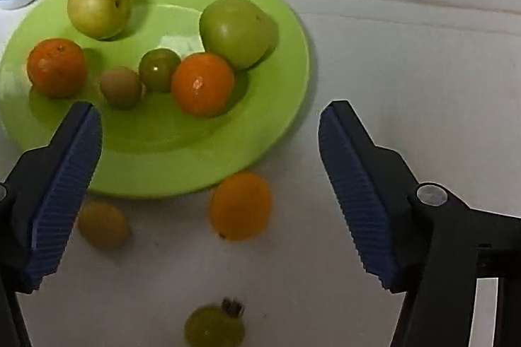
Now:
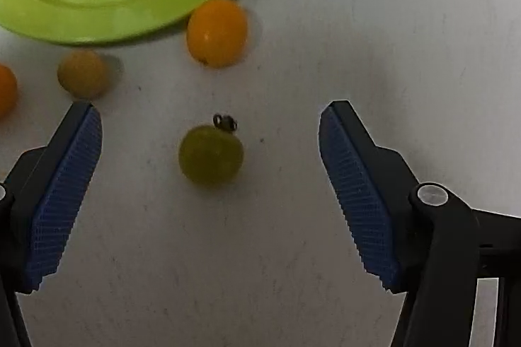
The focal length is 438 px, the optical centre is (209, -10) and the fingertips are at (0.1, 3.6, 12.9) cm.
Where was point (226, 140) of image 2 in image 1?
[230, 325]
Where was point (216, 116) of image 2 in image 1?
[225, 299]
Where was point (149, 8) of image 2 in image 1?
[177, 163]
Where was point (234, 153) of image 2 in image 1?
[237, 334]
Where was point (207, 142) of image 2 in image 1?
[213, 324]
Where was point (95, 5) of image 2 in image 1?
[122, 143]
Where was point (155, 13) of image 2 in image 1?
[181, 174]
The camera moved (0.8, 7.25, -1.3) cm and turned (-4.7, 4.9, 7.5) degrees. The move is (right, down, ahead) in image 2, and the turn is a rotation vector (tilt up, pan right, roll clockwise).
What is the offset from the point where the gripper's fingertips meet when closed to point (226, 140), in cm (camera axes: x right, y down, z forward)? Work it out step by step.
Match in image 1: (230, 325)
Lens distortion: too large to triangulate
Depth by eye ~ 18.1 cm
Right of the camera ~ 0.7 cm
Down from the camera ~ 6.5 cm
Offset = (right, down, depth) - fingertips = (0.7, 6.5, 18.1) - (0.1, 3.6, 12.9) = (0.6, 2.9, 5.2) cm
Between the fingers? no
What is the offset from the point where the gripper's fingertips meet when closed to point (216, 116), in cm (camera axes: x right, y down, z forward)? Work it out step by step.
Match in image 1: (225, 299)
Lens distortion: too large to triangulate
Depth by eye ~ 19.3 cm
Right of the camera = (x - centre x) * depth / focal length = (216 - 209) * 19.3 / 438 = 0.3 cm
Down from the camera = (y - centre y) * depth / focal length = (116 - (-10)) * 19.3 / 438 = 5.6 cm
Offset = (right, down, depth) - fingertips = (0.3, 5.6, 19.3) - (0.1, 3.6, 12.9) = (0.2, 2.0, 6.4) cm
Between the fingers? no
